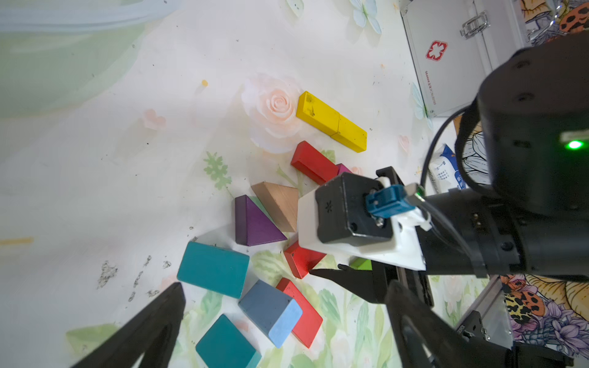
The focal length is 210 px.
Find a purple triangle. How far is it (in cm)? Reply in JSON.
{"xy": [256, 230], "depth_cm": 18.0}
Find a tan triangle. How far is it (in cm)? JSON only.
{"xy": [279, 197], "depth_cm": 19.9}
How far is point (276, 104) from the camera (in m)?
0.252
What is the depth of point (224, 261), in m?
0.164
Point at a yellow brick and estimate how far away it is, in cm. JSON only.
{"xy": [316, 113], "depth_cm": 26.4}
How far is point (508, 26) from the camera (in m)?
0.359
